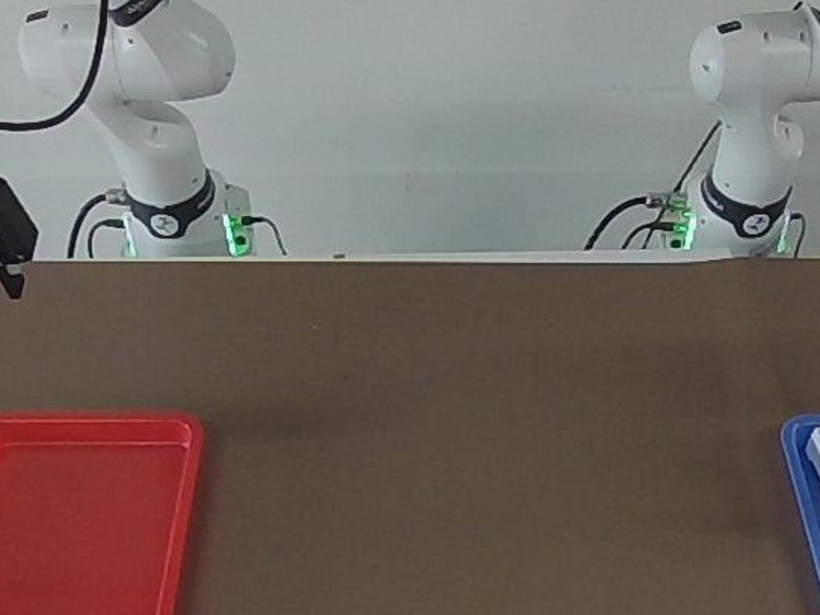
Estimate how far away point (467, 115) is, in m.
1.780
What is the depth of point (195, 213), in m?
1.292
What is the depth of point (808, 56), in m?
1.110
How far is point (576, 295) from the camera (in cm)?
121.7
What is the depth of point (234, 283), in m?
1.218
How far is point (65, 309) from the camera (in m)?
1.186
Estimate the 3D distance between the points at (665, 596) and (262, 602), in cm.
41.7
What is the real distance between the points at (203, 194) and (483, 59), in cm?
66.5
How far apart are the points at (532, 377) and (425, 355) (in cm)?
13.5
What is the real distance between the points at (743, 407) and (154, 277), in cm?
77.2
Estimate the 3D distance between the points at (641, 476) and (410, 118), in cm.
102.6
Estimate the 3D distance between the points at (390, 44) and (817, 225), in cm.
103.2
